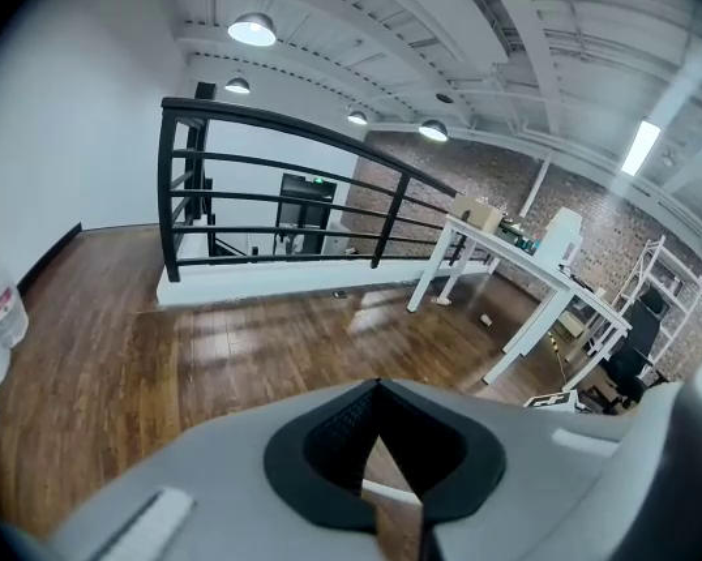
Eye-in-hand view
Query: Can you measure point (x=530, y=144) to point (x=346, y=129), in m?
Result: 5.150m
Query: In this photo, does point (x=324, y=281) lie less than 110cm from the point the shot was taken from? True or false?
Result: false
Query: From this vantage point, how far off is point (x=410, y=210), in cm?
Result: 492.7cm
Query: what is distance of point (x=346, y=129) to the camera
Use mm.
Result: 5425mm
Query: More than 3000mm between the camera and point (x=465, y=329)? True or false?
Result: false
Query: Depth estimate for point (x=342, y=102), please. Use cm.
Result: 481.0cm
